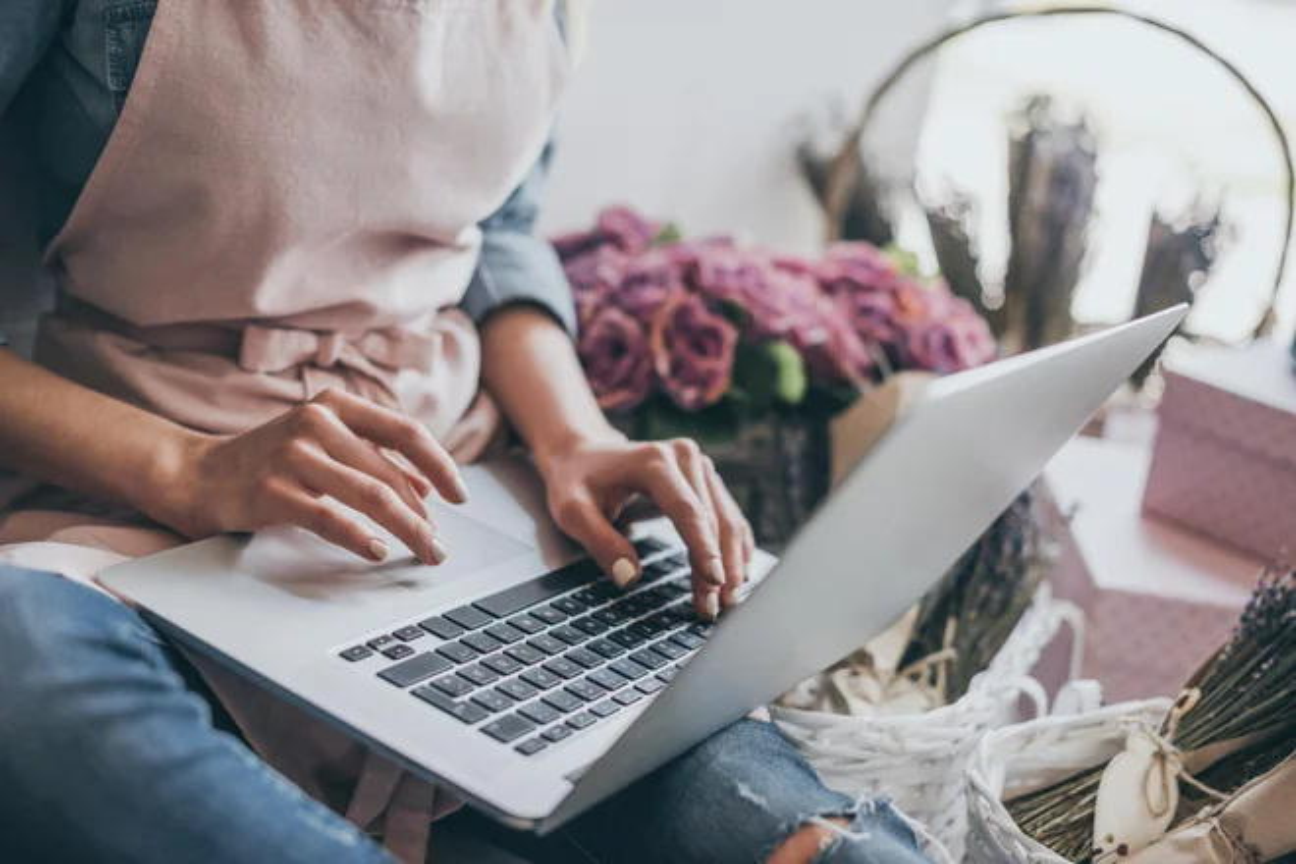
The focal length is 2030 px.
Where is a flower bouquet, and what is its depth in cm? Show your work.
Position in the image: (755, 346)
Endpoints: (582, 323), (990, 358)
Apparent span = sqrt((990 - 582)^2 + (358 - 323)^2) = 409 px
Real span: about 25.7 cm
Depth = focal length * real span / apparent span = 2030 * 25.7 / 409 = 127.6 cm
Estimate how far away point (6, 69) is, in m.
0.91
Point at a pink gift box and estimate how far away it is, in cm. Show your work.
Position in the image: (1137, 578)
Endpoints: (1082, 438), (1179, 686)
Apparent span = sqrt((1179 - 1082)^2 + (686 - 438)^2) = 266 px
Real span: about 16.2 cm
Depth = focal length * real span / apparent span = 2030 * 16.2 / 266 = 123.6 cm
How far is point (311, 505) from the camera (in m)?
0.87
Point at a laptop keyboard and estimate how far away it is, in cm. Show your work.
Position in the image: (548, 648)
Endpoints: (340, 656), (713, 625)
Apparent span = sqrt((713 - 340)^2 + (656 - 625)^2) = 374 px
Real span: about 16.1 cm
Depth = focal length * real span / apparent span = 2030 * 16.1 / 374 = 87.4 cm
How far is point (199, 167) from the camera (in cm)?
92.4
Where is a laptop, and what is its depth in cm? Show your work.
Position in the image: (597, 652)
Endpoints: (205, 652), (1171, 330)
Apparent span = sqrt((1171 - 205)^2 + (652 - 330)^2) = 1018 px
Real span: about 43.0 cm
Depth = focal length * real span / apparent span = 2030 * 43.0 / 1018 = 85.7 cm
